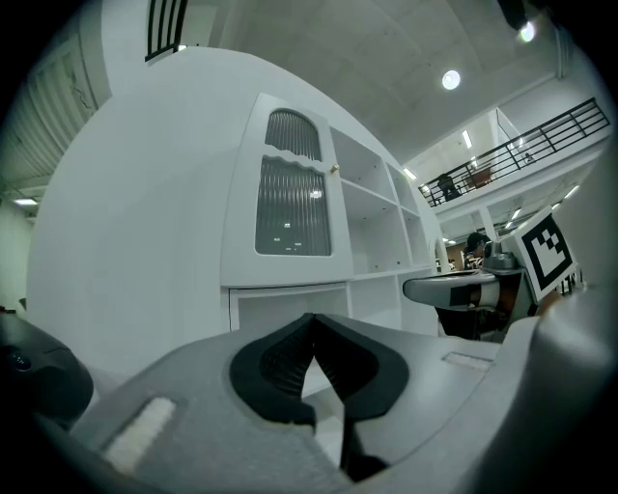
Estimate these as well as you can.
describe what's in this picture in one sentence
a fisheye view past a gripper with black fingers shows a white cabinet with a ribbed glass door and open shelves, with a black and white square marker on the right and a railed balcony in the background.

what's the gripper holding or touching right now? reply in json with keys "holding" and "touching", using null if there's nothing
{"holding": null, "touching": null}

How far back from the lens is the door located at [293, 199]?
33.2 centimetres.

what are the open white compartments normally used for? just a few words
storing or displaying things

